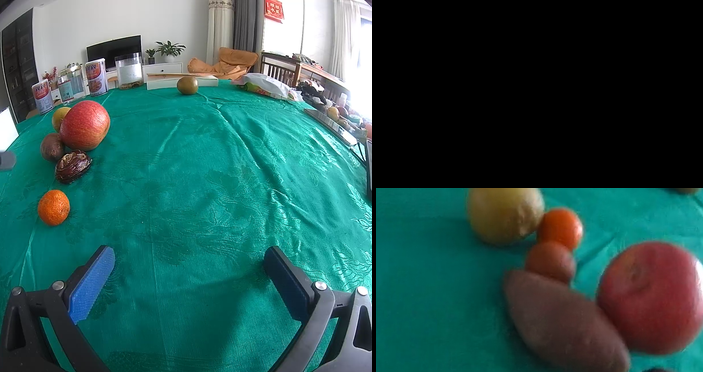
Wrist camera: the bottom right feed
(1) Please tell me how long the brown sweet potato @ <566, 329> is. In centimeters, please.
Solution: 7.6
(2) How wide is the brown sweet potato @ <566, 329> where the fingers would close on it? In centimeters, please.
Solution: 3.9
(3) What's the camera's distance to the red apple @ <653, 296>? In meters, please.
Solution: 0.162
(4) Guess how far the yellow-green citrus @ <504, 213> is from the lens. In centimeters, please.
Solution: 20.1
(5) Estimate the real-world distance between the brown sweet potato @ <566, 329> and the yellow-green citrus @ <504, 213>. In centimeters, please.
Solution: 8.6
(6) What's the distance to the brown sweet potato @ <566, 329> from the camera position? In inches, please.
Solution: 6.4
